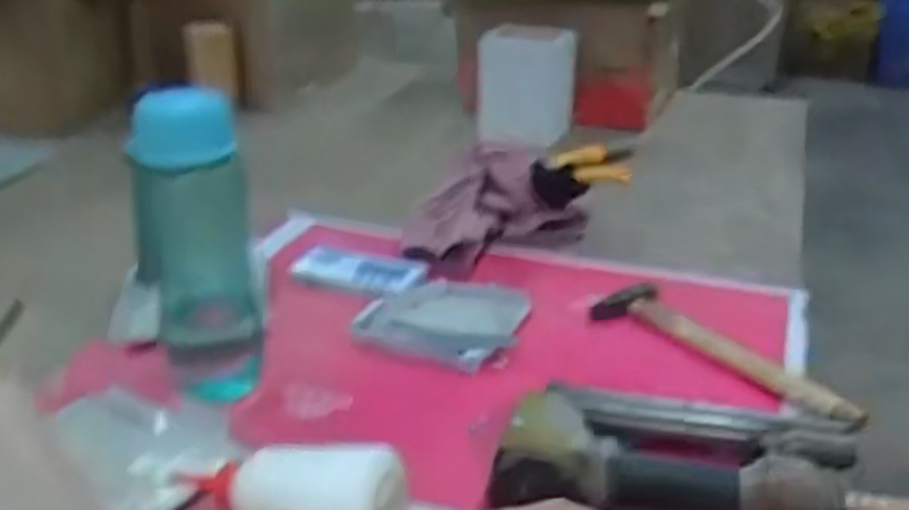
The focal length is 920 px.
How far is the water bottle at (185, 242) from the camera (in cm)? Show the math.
Opposite edges: (175, 87), (221, 402)
Real size across the view: about 24.1 cm
Size in pixels = sqrt((221 - 175)^2 + (402 - 87)^2) = 318 px
Distance from the camera = focal length * real size / size in pixels = 920 * 24.1 / 318 = 69.7 cm
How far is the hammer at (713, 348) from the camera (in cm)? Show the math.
Opposite edges: (597, 301), (867, 414)
Real size across the view: about 23.7 cm
Size in pixels = sqrt((867 - 597)^2 + (414 - 301)^2) = 293 px
Distance from the camera = focal length * real size / size in pixels = 920 * 23.7 / 293 = 74.4 cm
